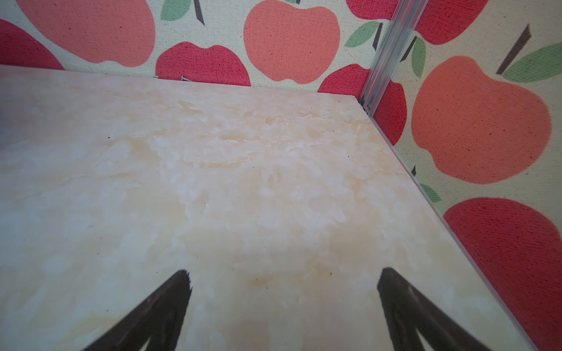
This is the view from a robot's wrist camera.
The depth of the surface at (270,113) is 33.1 cm.
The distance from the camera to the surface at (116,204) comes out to 18.6 cm.
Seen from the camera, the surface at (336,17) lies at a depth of 36.5 cm.
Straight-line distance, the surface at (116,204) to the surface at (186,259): 9.0 cm.
